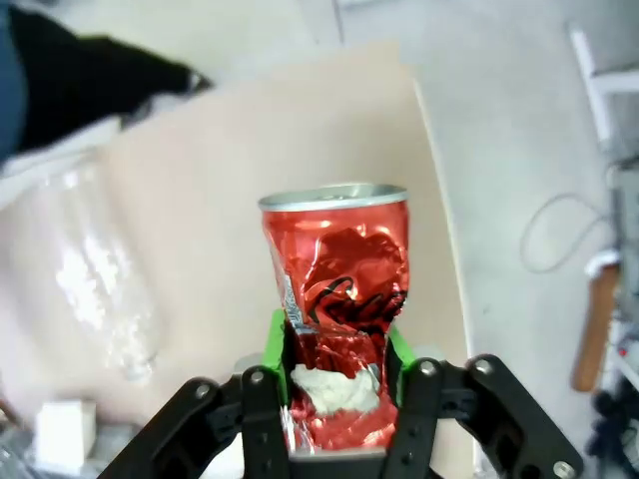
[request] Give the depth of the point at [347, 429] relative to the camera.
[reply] 127 millimeters
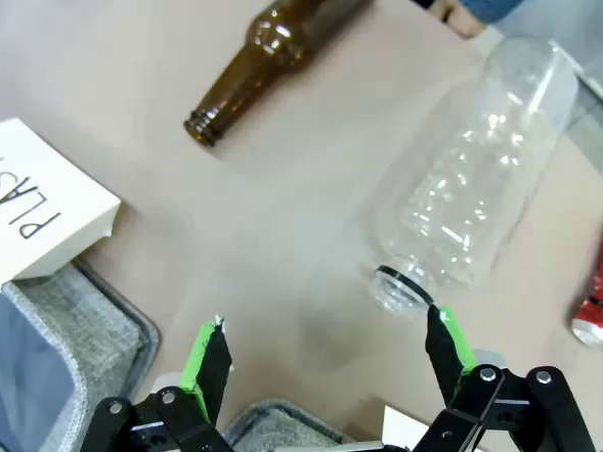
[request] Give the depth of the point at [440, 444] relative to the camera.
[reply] 69 millimeters
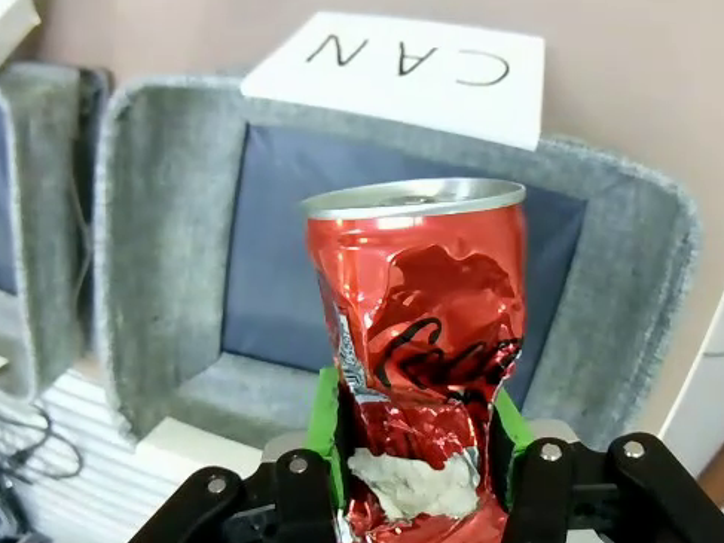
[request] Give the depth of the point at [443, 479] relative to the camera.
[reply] 124 millimeters
